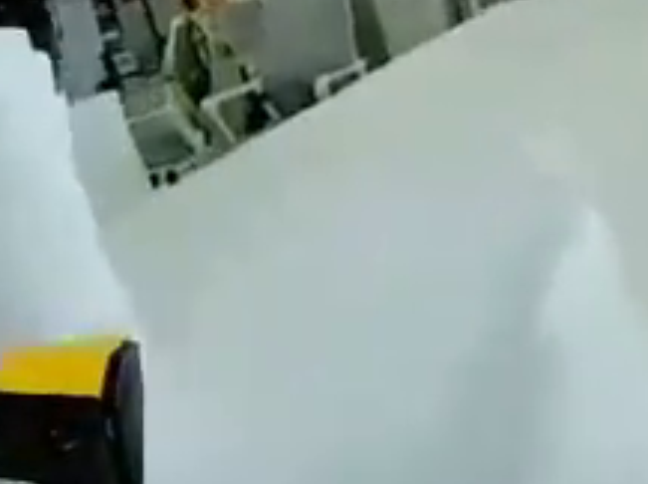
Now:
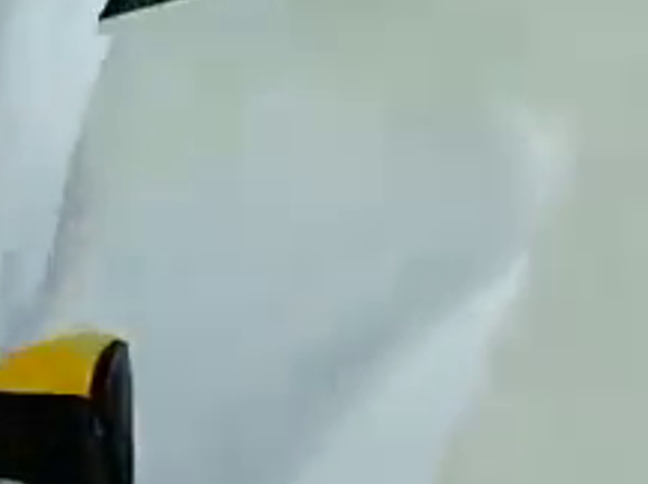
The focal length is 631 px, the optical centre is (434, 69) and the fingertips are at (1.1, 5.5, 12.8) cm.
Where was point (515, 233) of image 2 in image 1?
[566, 199]
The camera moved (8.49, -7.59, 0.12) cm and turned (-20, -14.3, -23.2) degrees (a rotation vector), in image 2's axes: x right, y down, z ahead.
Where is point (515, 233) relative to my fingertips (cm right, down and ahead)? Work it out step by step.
Match in image 1: (566, 199)
Lens distortion: small
Without the rotation = (566, 199) rotated by (20, 14.3, 23.2) degrees = (712, 60)
Parallax in x = 712 - 515 = 197 px
Pixels from centre = 712 - 434 = 278 px
Depth = (focal length * move right - pixels from centre * move ahead) / parallax = (631 * 8.49 - 278 * 0.12) / 197 = (5357.19 - 33.36) / 197 = 5323.83 / 197 = 27.0 cm
Right of the camera ≈ 3.6 cm
Down from the camera ≈ 7.3 cm
From the fingertips = (right, down, depth) - fingertips = (3.6, 7.3, 27.0) - (1.1, 5.5, 12.8) = (2.5, 1.8, 14.2) cm
If I closed now, would that point be between the fingertips? no
